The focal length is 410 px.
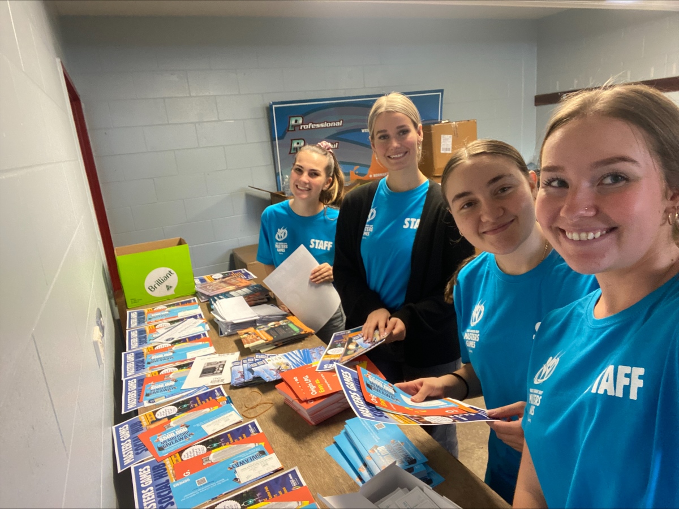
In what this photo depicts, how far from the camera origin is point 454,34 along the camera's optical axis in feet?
15.1

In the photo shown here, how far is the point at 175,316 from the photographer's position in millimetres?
2041

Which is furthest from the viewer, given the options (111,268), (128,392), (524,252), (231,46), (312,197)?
(231,46)

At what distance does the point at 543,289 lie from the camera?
3.31 ft

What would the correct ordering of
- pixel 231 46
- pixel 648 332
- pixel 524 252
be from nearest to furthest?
pixel 648 332, pixel 524 252, pixel 231 46

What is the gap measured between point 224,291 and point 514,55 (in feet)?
15.3

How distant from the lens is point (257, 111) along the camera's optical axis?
382 centimetres

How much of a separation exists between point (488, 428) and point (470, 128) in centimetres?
307

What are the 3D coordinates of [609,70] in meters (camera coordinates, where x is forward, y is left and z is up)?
(4.57, -2.98, 2.03)

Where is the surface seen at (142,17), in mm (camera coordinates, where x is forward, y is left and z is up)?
(3326, 1581, 1909)

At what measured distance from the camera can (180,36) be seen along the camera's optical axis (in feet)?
11.4

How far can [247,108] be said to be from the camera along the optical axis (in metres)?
3.78

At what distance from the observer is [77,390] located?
881 millimetres

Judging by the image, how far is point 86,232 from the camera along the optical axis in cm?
174

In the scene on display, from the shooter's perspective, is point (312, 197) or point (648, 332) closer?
point (648, 332)

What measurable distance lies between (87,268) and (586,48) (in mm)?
5472

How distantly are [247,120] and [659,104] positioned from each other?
3561 millimetres

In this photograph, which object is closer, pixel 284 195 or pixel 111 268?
pixel 111 268

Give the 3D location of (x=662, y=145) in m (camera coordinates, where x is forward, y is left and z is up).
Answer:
(0.64, -0.50, 0.17)

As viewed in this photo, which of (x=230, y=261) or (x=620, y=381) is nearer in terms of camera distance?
(x=620, y=381)

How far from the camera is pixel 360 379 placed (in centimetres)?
107

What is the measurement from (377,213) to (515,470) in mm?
1053

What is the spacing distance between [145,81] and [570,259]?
143 inches
